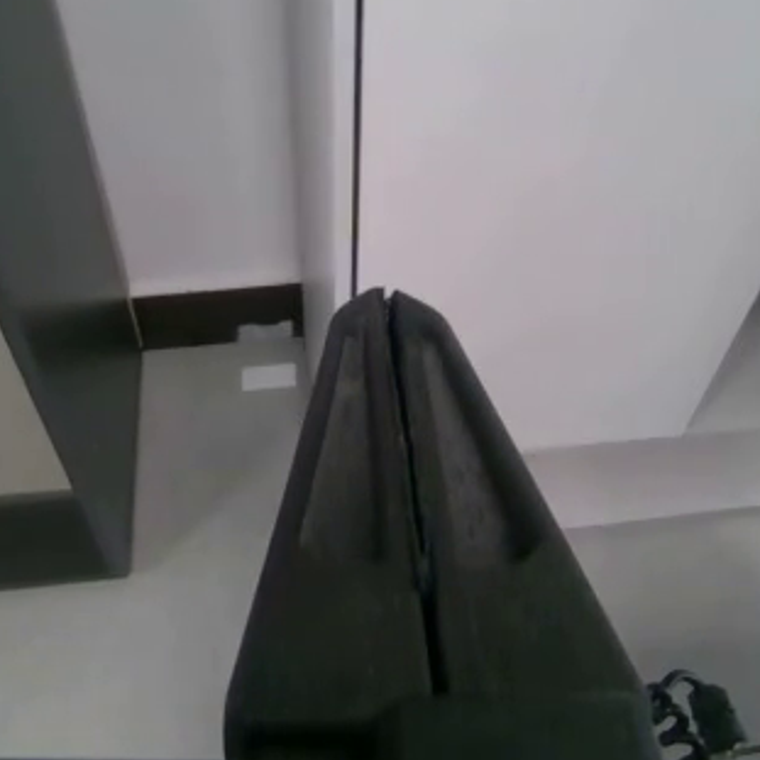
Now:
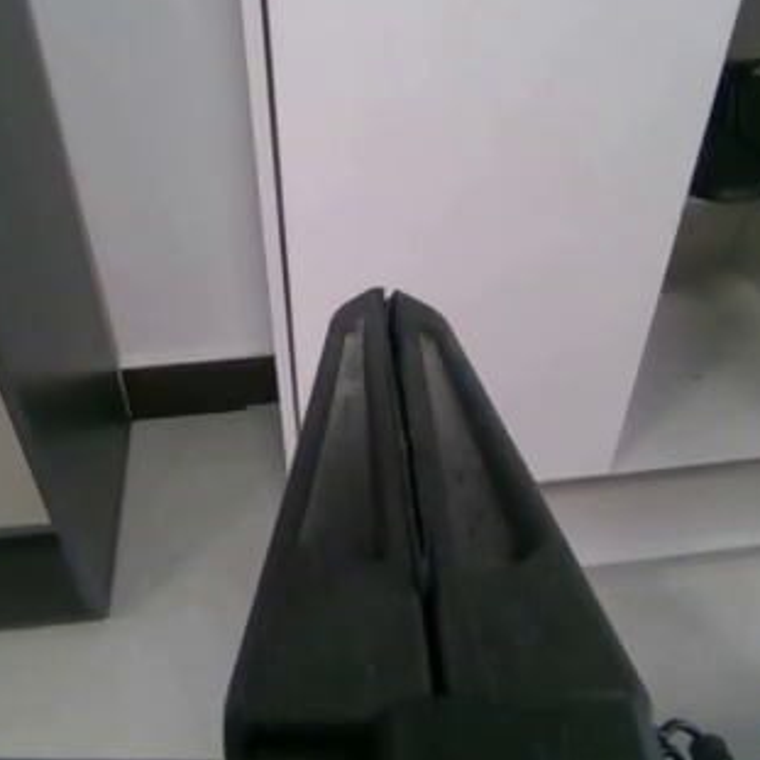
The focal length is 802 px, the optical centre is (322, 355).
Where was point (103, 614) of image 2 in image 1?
[125, 570]
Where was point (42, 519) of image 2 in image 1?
[60, 481]
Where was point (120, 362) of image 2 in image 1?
[130, 290]
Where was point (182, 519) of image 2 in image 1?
[204, 463]
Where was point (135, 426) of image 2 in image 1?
[147, 356]
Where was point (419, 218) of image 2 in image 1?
[516, 169]
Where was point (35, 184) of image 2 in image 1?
[37, 101]
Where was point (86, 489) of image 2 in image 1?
[105, 443]
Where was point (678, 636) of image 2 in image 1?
[731, 595]
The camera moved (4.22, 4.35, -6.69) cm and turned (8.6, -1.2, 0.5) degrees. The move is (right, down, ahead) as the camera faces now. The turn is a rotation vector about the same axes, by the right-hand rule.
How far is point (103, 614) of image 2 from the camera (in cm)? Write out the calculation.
Match in image 1: (125, 570)
Lens distortion: small
Corrected for the turn = (125, 570) rotated by (-8.6, 1.2, -0.5) degrees = (135, 706)
Shift in y = 706 - 614 = 92 px
Pixels from centre = 706 - 355 = 351 px
Depth = (focal length * move down - pixels from centre * move ahead) / shift = (802 * 4.35 - 351 * (-6.69)) / 92 = (3488.7 - (-2348.19)) / 92 = 5836.89 / 92 = 63.4 cm
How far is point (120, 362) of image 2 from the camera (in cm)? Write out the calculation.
Match in image 1: (130, 290)
Lens distortion: small
Corrected for the turn = (130, 290) rotated by (-8.6, 1.2, -0.5) degrees = (148, 412)
Shift in y = 412 - 362 = 50 px
Pixels from centre = 412 - 355 = 57 px
Depth = (focal length * move down - pixels from centre * move ahead) / shift = (802 * 4.35 - 57 * (-6.69)) / 50 = (3488.7 - (-381.33)) / 50 = 3870.03 / 50 = 77.4 cm
